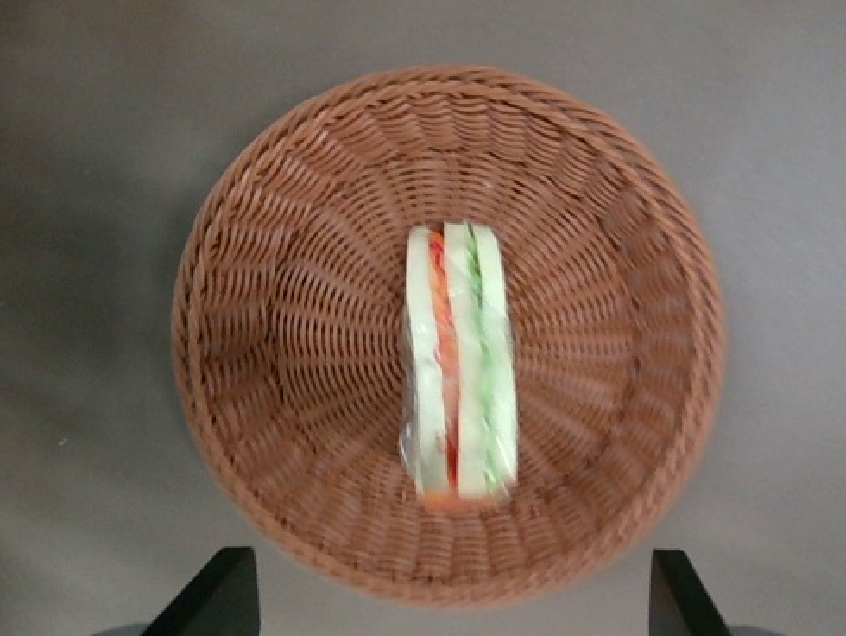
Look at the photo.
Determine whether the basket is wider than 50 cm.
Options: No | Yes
No
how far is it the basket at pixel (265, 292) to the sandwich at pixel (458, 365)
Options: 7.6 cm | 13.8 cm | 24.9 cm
13.8 cm
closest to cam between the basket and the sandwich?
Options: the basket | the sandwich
the sandwich
